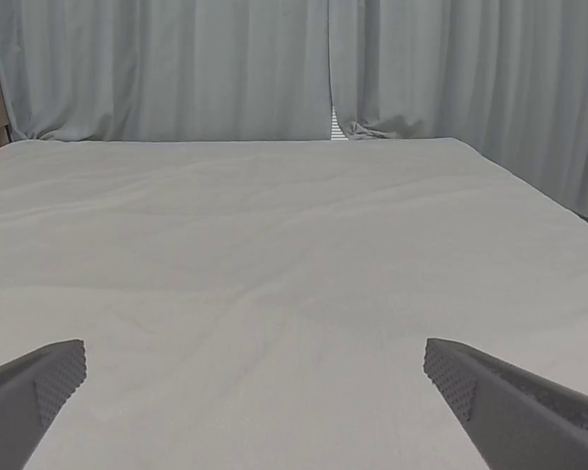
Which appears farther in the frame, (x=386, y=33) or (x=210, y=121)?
(x=210, y=121)

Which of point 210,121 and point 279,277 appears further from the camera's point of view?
point 210,121

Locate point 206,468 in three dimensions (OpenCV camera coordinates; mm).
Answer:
(-79, 233, 334)

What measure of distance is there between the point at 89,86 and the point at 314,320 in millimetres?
1353

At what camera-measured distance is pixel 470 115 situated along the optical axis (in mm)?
1441

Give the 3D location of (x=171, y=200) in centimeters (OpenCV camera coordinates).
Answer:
(-30.4, -8.0, 87.9)

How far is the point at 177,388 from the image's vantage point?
417mm

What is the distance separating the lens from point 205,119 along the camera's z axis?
140.0 cm

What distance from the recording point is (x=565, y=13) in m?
1.19

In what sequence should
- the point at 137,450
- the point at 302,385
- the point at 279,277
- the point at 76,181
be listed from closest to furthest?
1. the point at 137,450
2. the point at 302,385
3. the point at 279,277
4. the point at 76,181

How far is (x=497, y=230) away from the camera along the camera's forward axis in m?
0.77

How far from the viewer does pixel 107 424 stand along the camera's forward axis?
0.36 m

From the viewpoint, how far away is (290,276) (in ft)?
2.05

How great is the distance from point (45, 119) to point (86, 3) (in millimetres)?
532

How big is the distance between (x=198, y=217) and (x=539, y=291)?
0.68m

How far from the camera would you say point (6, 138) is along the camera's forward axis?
130.5 cm

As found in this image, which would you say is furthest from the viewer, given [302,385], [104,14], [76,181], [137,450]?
[104,14]

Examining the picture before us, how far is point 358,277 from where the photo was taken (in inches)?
24.62

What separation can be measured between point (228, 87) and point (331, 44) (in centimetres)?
43.5

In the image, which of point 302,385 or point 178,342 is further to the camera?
point 178,342

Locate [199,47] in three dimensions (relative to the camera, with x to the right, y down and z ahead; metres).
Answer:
(-0.352, -0.702, 1.232)

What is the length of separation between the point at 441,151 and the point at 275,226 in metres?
0.84

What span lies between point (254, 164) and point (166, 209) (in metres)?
0.39
